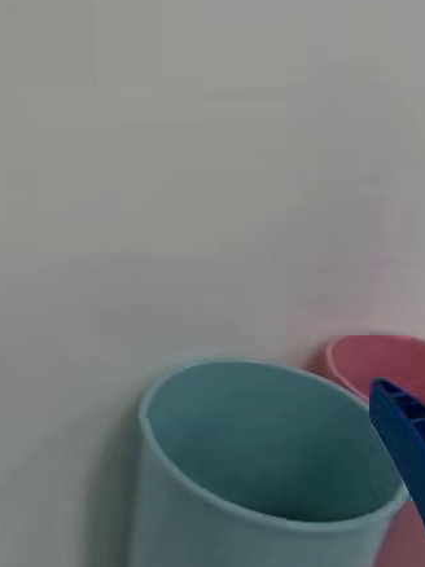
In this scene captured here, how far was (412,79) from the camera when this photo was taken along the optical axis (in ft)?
1.37

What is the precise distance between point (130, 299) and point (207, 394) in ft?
0.35

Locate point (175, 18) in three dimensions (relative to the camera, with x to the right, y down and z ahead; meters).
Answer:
(-0.021, -0.154, 0.287)

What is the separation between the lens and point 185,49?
0.30m

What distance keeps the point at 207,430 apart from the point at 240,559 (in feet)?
0.46

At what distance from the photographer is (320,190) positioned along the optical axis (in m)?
0.40

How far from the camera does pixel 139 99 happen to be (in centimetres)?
29.1

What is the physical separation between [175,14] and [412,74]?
22.7cm

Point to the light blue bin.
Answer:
[253,513]

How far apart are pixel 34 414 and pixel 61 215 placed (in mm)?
131

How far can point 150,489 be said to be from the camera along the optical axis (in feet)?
0.98

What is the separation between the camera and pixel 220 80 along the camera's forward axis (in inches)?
12.48

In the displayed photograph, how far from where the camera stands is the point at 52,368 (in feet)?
1.04

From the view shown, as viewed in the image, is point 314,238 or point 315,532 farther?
point 314,238

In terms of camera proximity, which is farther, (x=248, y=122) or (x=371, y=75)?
(x=371, y=75)

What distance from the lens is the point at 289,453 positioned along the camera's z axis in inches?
16.09

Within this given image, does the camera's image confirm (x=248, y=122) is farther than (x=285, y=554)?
Yes

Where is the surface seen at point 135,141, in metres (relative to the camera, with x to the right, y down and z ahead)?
(-0.046, -0.085, 0.298)
